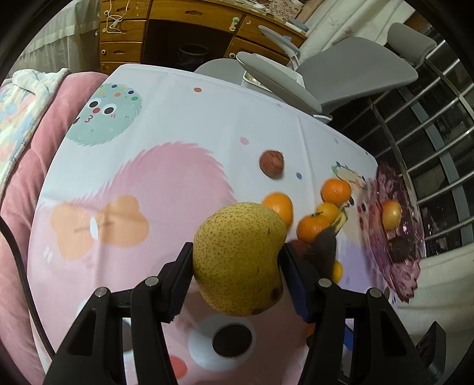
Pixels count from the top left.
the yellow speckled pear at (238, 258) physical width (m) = 0.047
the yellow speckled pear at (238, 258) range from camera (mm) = 86
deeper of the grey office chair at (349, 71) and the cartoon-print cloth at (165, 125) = grey office chair
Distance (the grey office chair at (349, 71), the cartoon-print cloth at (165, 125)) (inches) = 22.9
